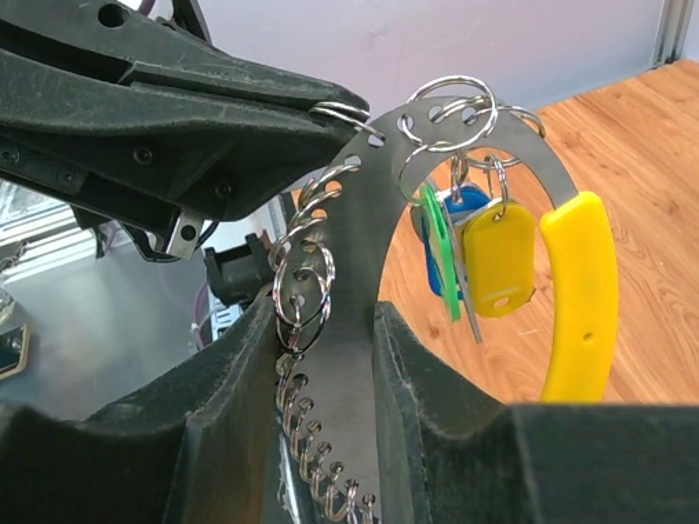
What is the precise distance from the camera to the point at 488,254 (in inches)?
5.86

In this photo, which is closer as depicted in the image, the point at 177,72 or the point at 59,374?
the point at 177,72

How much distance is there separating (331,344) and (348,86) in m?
0.752

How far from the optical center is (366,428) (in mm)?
152

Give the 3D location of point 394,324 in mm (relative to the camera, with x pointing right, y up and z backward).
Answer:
(10, -14, -123)

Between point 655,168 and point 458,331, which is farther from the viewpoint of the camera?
point 655,168

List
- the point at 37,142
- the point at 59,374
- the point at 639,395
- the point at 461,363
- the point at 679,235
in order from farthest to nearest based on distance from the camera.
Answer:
the point at 59,374
the point at 679,235
the point at 461,363
the point at 639,395
the point at 37,142

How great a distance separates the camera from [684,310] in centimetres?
58.2

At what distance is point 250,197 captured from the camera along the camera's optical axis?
185 mm

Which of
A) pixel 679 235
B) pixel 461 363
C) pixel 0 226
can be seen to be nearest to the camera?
pixel 461 363

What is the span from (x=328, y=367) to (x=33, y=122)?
105 mm

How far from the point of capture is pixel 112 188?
18.6 cm

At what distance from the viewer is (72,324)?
770mm

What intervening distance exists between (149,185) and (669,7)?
997 millimetres

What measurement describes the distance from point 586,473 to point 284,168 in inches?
5.70

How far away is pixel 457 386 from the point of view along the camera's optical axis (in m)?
0.087

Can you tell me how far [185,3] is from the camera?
19.22 inches

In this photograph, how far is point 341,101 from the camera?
0.137 metres

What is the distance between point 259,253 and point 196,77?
43.8cm

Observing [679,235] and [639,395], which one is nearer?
[639,395]

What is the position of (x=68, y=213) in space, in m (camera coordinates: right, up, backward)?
(-0.512, 0.089, -0.968)

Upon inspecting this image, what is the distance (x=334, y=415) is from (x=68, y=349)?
706mm

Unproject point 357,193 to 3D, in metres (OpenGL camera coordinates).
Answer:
(0.002, 0.017, -0.132)
